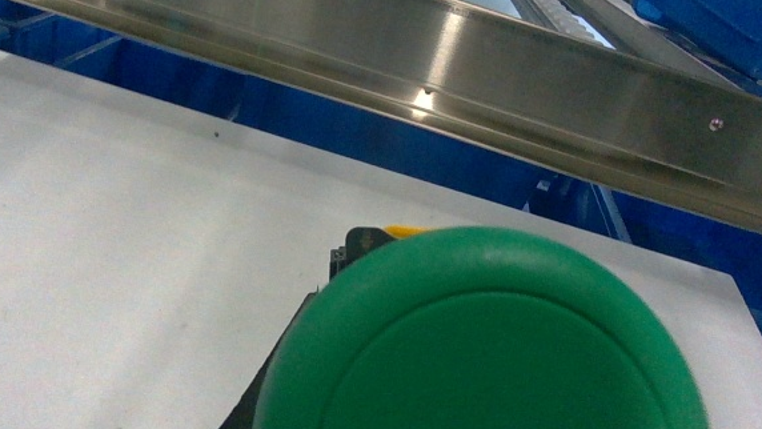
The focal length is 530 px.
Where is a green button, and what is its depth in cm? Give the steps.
Location: (485, 383)
Edge pixels: (271, 363), (686, 363)
Size in the image = 686 - 271 = 415 px
Actual size: about 5.2 cm
Depth = focal length * actual size / size in the image = 530 * 5.2 / 415 = 6.6 cm
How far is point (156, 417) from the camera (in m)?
0.290
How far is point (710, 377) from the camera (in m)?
0.416
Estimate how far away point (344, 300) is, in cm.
6.6
